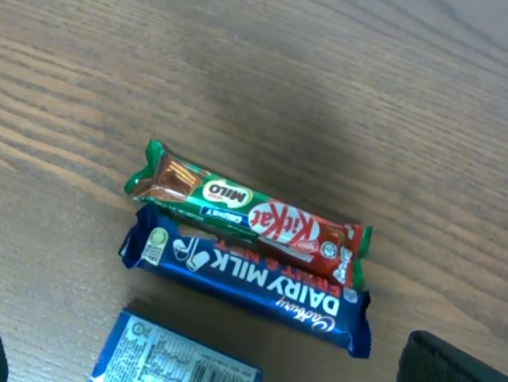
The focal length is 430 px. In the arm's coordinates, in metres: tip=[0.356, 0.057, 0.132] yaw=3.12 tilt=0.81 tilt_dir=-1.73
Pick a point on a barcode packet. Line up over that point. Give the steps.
Barcode packet: at (166, 374)
Going straight down, the gripper lands at: (160, 354)
Error right in the picture ≈ 0.003 m
Error up in the picture ≈ -0.009 m
Picture right, in the arm's axes = (cos(yaw), sin(yaw)) = (cos(3.12), sin(3.12)) = (-1.000, 0.022)
Picture up, in the arm's axes = (-sin(yaw), cos(yaw)) = (-0.022, -1.000)
Move = error right * picture right + error up * picture up = 0.003 * (-1.000, 0.022) + (-0.009) * (-0.022, -1.000) = (-0.003, 0.009) m
New position = tip + move = (0.356, 0.057) + (-0.003, 0.009) = (0.353, 0.066) m
Distance to move = sqrt((-0.003)^2 + 0.009^2) = 0.009 m
Lined up to begin with (within 0.02 m)? 0.009 < 0.02, so yes
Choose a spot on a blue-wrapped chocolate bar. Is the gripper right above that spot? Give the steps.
Blue-wrapped chocolate bar: at (220, 268)
Going straight down, the gripper lands at: (160, 354)
Error right in the picture ≈ 0.029 m
Error up in the picture ≈ 0.044 m
Picture right, in the arm's axes = (cos(yaw), sin(yaw)) = (cos(3.12), sin(3.12)) = (-1.000, 0.022)
Picture up, in the arm's axes = (-sin(yaw), cos(yaw)) = (-0.022, -1.000)
Move = error right * picture right + error up * picture up = 0.029 * (-1.000, 0.022) + 0.044 * (-0.022, -1.000) = (-0.030, -0.043) m
New position = tip + move = (0.356, 0.057) + (-0.030, -0.043) = (0.326, 0.014) m
Distance to move = sqrt((-0.030)^2 + (-0.043)^2) = 0.052 m
Lined up (within 0.02 m)? 0.052 >= 0.02, so no
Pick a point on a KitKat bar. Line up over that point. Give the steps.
KitKat bar: at (321, 245)
Going straight down, the gripper lands at: (160, 354)
Error right in the picture ≈ 0.085 m
Error up in the picture ≈ 0.058 m
Picture right, in the arm's axes = (cos(yaw), sin(yaw)) = (cos(3.12), sin(3.12)) = (-1.000, 0.022)
Picture up, in the arm's axes = (-sin(yaw), cos(yaw)) = (-0.022, -1.000)
Move = error right * picture right + error up * picture up = 0.085 * (-1.000, 0.022) + 0.058 * (-0.022, -1.000) = (-0.086, -0.056) m
New position = tip + move = (0.356, 0.057) + (-0.086, -0.056) = (0.270, 0.001) m
Distance to move = sqrt((-0.086)^2 + (-0.056)^2) = 0.103 m
Lined up to begin with (within 0.02 m)? 0.103 >= 0.02, so no
